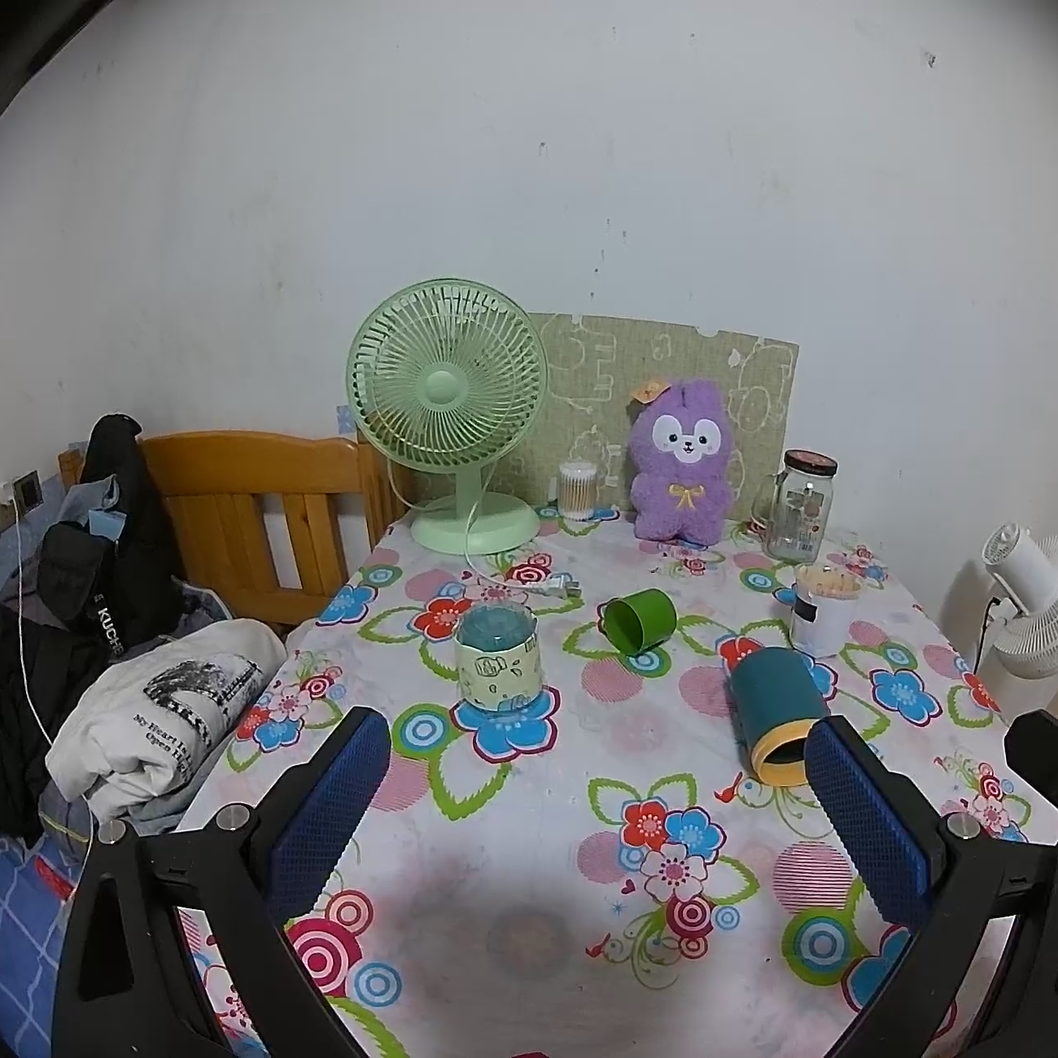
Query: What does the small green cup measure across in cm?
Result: 7.1
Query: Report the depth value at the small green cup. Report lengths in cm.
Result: 45.9
